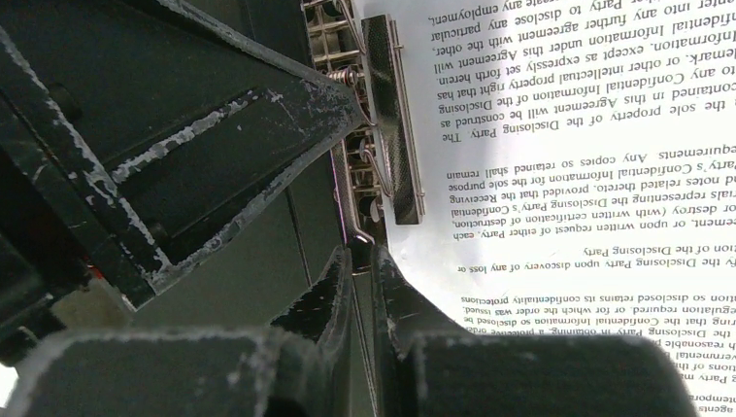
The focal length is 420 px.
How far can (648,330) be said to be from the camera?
13.7 centimetres

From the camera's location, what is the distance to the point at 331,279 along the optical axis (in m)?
0.110

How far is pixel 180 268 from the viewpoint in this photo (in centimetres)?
8.4

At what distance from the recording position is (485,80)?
0.125 m

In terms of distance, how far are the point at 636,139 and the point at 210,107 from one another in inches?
4.59

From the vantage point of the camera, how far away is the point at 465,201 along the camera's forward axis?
14.1 centimetres

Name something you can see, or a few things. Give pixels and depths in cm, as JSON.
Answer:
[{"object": "metal spring clip", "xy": [387, 120], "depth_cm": 13.7}]

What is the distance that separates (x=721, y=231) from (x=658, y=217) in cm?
1.7

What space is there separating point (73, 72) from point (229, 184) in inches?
1.51

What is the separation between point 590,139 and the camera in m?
0.123

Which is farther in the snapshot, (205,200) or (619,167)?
(619,167)

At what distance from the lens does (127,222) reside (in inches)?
3.01

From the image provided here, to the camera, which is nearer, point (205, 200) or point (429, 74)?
point (205, 200)

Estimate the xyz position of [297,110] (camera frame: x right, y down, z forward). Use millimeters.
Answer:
(-20, -28, 118)

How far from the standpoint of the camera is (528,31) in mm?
117

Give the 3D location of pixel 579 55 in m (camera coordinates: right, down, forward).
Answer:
(0.059, -0.042, 0.116)

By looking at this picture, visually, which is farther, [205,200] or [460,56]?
[460,56]

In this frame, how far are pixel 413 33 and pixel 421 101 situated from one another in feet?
0.067
